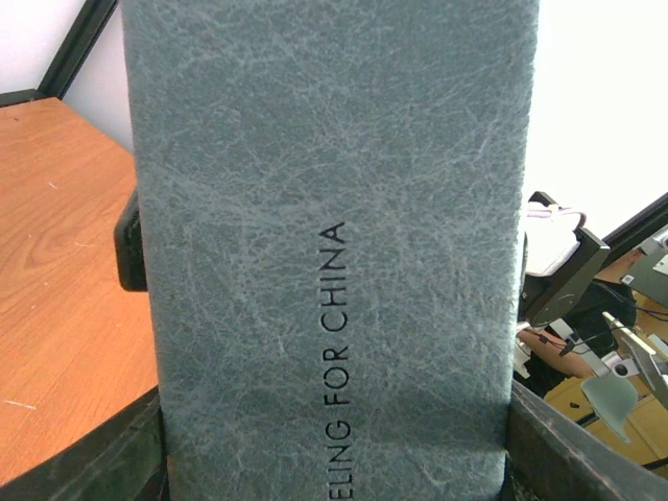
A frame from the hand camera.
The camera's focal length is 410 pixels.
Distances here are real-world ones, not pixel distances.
The direct distance between pixel (58, 447) and pixel (213, 253) works out to 15 inches.
The distance between the lens and pixel (434, 415) is 3 inches.
Pixel (58, 447) sits 13 inches from the camera.
Between pixel (538, 312) and pixel (326, 225), the more distant from the lens is pixel (538, 312).
Between pixel (416, 248) and pixel (538, 312), the distance is 16 inches.
Measured from the camera, pixel (85, 339) is 17 inches away.
